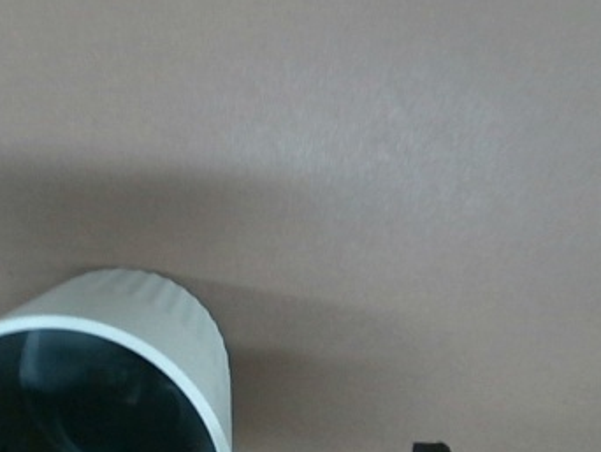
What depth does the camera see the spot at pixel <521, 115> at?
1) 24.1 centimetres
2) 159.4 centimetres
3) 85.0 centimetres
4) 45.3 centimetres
1

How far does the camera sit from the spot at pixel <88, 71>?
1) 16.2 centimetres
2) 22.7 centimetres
2

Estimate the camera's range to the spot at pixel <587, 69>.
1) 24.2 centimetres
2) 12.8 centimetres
1

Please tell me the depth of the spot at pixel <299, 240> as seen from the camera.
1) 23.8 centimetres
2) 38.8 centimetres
1

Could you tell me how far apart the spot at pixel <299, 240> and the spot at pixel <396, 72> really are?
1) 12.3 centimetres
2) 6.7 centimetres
2

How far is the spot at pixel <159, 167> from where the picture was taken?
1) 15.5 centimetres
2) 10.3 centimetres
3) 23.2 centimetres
3

